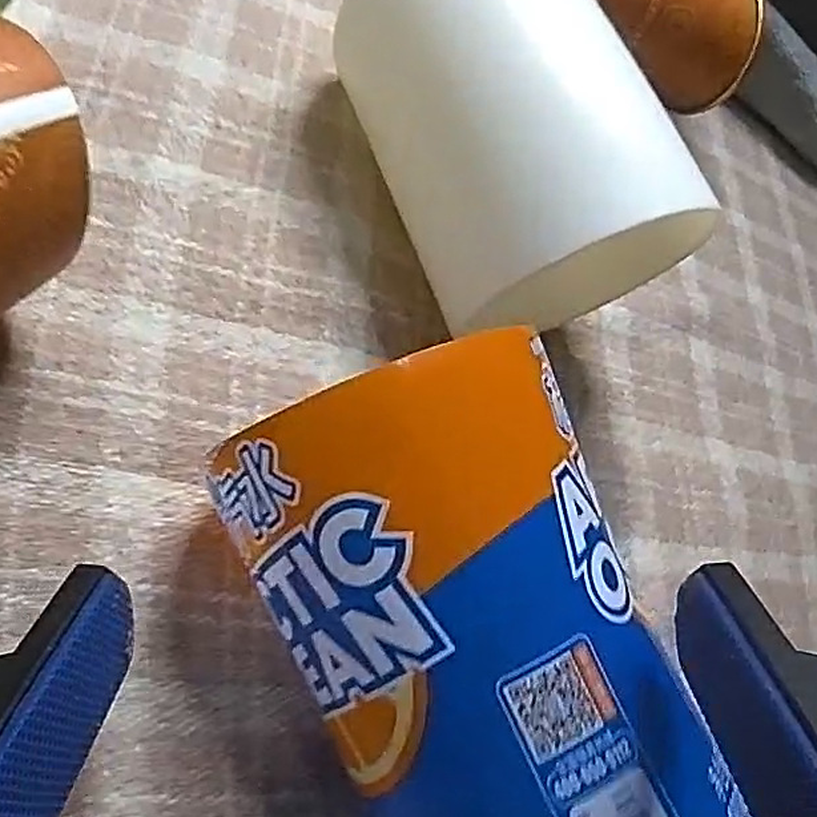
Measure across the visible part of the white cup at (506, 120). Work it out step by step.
Real size ≈ 6.8 cm
Endpoints: (383, 179), (634, 59)
Size in pixels = √((634 − 383)² + (179 − 59)²) = 278 px
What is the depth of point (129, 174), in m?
0.177
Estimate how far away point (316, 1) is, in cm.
23.8
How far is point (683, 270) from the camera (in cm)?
29.1
